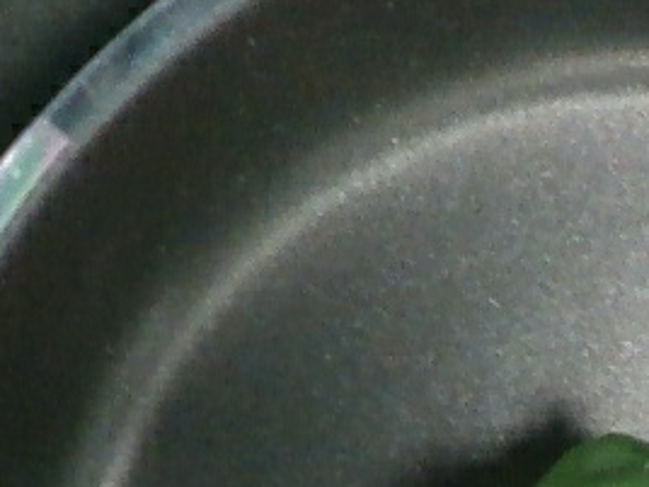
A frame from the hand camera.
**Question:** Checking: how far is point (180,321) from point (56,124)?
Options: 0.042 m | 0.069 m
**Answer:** 0.042 m

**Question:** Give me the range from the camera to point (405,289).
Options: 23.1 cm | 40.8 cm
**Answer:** 23.1 cm

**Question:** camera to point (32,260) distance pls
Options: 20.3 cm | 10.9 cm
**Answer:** 20.3 cm

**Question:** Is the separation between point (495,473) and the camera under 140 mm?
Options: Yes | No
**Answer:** No

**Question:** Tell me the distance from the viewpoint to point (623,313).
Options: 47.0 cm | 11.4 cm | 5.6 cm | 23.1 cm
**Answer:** 23.1 cm

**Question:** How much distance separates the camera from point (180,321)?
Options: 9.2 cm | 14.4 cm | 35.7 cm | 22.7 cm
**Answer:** 22.7 cm

